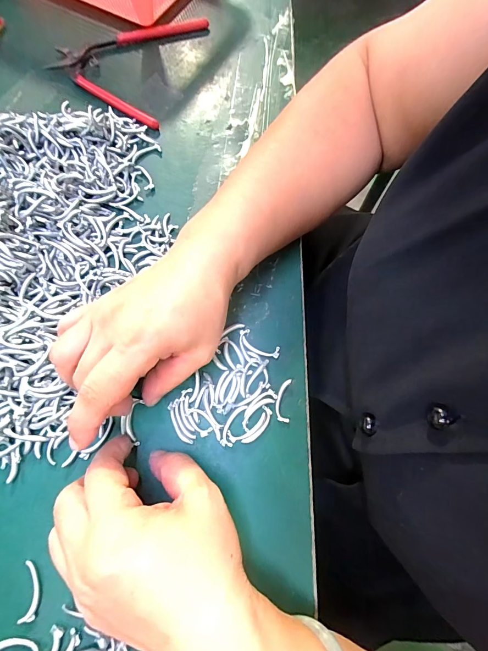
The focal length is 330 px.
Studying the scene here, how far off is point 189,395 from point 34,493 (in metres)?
0.118

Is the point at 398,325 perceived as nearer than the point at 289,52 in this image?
Yes

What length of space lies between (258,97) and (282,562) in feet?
1.305

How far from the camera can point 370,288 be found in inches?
7.52

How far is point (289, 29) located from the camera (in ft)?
1.195

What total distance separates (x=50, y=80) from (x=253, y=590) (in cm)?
45.8

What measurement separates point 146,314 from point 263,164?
0.454 ft

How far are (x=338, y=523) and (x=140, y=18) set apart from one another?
1.776 ft

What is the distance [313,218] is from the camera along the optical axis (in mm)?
253

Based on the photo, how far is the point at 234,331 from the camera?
9.99 inches

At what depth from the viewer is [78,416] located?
175 millimetres

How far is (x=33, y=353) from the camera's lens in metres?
0.232

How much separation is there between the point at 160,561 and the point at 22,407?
0.146 m

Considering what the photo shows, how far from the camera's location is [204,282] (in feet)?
0.659

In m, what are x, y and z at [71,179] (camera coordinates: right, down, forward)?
(-0.143, -0.121, 0.276)

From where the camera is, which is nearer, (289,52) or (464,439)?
(464,439)

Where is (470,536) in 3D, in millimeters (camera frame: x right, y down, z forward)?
(92, 85, 134)

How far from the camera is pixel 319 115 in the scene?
0.770 ft

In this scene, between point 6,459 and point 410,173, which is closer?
point 410,173

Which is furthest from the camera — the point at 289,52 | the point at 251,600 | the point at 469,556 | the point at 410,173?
the point at 289,52

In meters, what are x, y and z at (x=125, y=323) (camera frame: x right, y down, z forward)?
(-0.064, -0.001, 0.180)

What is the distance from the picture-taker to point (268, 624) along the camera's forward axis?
15.8 centimetres

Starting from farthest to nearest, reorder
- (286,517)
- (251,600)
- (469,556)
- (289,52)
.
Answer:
1. (289,52)
2. (286,517)
3. (251,600)
4. (469,556)
